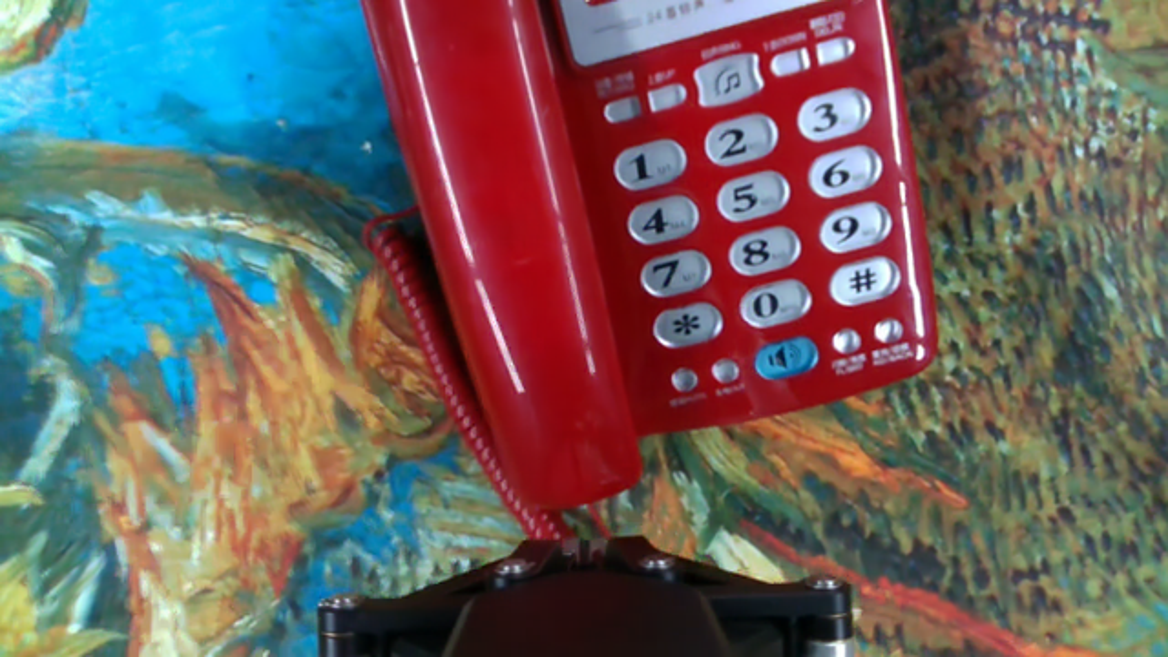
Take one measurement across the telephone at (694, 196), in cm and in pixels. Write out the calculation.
Actual size ≈ 15.9 cm
Edge pixels: (436, 261), (909, 143)
Apparent size = √((909 − 436)² + (261 − 143)²) = 487 px
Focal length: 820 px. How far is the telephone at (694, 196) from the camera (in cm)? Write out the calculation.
Depth = focal length × actual size / apparent size = 820 × 15.9 / 487 = 26.8 cm
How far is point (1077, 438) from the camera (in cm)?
30.5
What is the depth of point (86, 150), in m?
0.326
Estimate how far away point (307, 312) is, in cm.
32.2
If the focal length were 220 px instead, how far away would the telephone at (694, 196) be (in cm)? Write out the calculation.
Depth = focal length × actual size / apparent size = 220 × 15.9 / 487 = 7.2 cm
